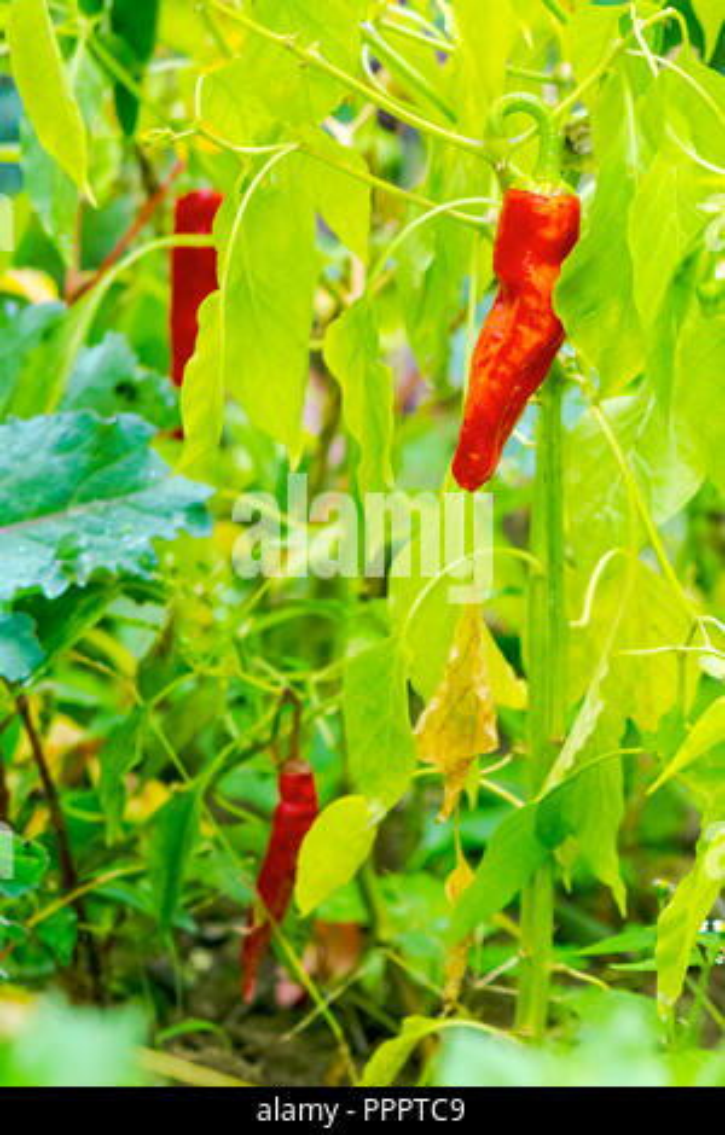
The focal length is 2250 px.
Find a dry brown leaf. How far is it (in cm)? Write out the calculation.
Location: (460, 711)
Edges: (443, 815), (474, 607)
Span in the image = √((474 − 443)² + (815 − 607)²) = 210 px
Real span ≈ 7.0 cm
Depth = focal length × real span / span in the image = 2250 × 7.0 / 210 = 75.0 cm
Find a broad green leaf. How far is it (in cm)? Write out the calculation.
Location: (607, 249)
Edges: (605, 390), (617, 76)
Span in the image = √((617 − 605)² + (390 − 76)²) = 314 px
Real span ≈ 9.7 cm
Depth = focal length × real span / span in the image = 2250 × 9.7 / 314 = 69.5 cm
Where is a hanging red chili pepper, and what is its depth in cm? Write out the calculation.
Location: (515, 303)
Edges: (472, 491), (544, 109)
Span in the image = √((544 − 472)² + (491 − 109)²) = 389 px
Real span ≈ 12.6 cm
Depth = focal length × real span / span in the image = 2250 × 12.6 / 389 = 72.9 cm
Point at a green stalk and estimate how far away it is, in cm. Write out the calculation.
Location: (542, 701)
Edges: (532, 1034), (557, 368)
Span in the image = √((557 − 532)² + (1034 − 368)²) = 666 px
Real span ≈ 23.7 cm
Depth = focal length × real span / span in the image = 2250 × 23.7 / 666 = 80.1 cm
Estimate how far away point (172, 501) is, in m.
0.885
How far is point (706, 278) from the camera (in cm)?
66.6
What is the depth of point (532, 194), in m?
0.708
